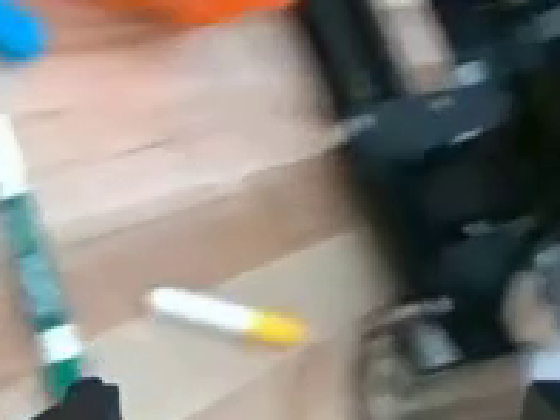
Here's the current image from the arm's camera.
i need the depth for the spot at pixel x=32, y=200 0.336m
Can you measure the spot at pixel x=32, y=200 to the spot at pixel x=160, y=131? 0.084m
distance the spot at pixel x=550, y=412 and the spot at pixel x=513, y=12 2.849m
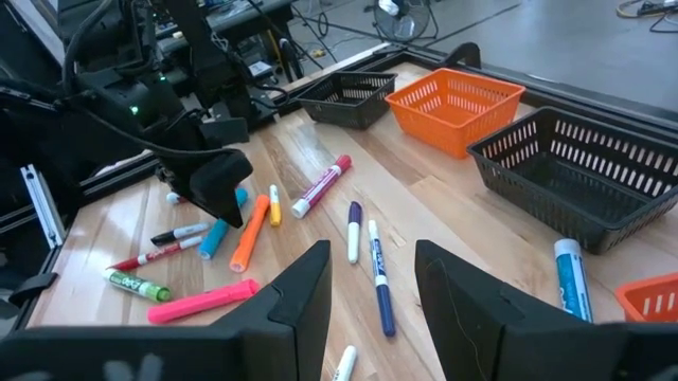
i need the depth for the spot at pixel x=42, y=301 0.455m
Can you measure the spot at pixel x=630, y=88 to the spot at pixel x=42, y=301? 2.567m
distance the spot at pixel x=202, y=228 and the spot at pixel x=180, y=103 0.175m
